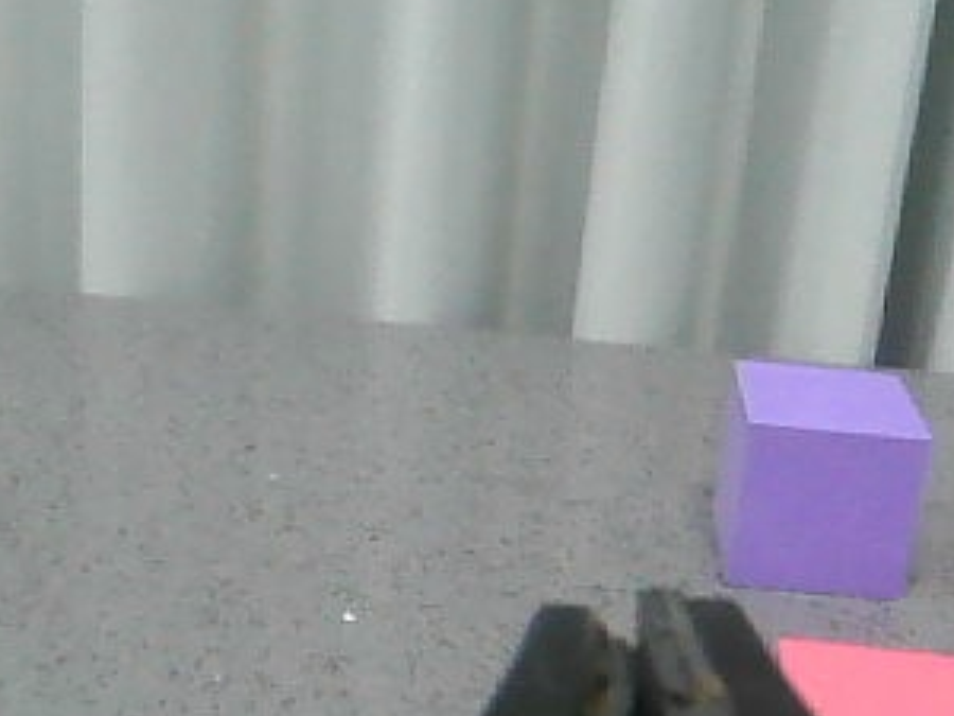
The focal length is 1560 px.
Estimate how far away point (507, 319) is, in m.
0.773
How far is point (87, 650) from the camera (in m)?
0.444
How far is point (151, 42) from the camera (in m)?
0.699
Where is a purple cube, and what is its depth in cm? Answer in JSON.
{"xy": [828, 443], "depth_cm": 50.3}
